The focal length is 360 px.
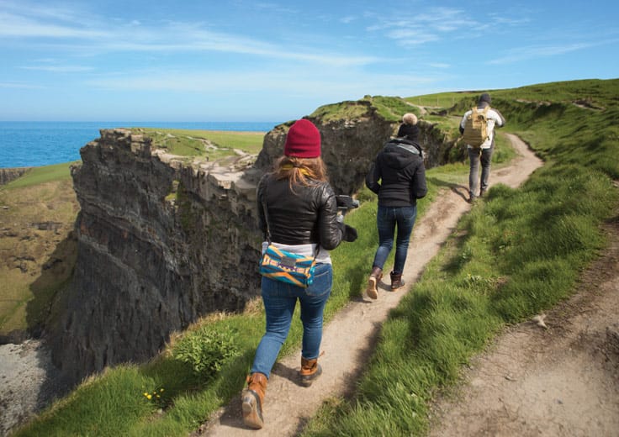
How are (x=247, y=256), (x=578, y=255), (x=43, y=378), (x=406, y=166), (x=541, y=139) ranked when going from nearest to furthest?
(x=578, y=255)
(x=406, y=166)
(x=541, y=139)
(x=247, y=256)
(x=43, y=378)

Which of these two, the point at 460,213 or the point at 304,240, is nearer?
the point at 304,240

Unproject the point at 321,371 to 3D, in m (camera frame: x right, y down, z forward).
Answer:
(0.18, 2.30, 5.43)

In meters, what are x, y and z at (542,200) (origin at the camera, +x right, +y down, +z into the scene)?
(5.94, -0.46, 9.16)

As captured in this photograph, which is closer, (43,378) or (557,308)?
(557,308)

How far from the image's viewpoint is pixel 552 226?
22.4 ft

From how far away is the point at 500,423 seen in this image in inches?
133

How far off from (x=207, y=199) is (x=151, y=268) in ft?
56.6

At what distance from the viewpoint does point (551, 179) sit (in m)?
10.1

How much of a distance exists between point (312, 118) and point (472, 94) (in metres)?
40.8

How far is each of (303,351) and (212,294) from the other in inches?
1368

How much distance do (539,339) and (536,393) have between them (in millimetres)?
934

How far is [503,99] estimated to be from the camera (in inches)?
1768

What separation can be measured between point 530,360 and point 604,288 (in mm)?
1711

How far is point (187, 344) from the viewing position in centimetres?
635

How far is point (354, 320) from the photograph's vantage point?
6.96 meters

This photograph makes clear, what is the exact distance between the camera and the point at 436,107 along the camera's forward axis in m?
52.0

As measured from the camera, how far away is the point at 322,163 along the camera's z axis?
441 centimetres

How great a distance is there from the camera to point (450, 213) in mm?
12195

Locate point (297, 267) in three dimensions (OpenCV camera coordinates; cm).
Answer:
(-14, 57, 417)

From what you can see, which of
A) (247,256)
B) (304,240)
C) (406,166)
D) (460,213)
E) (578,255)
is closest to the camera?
(304,240)

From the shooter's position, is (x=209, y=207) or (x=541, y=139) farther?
(x=209, y=207)

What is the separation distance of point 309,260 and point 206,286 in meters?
36.4
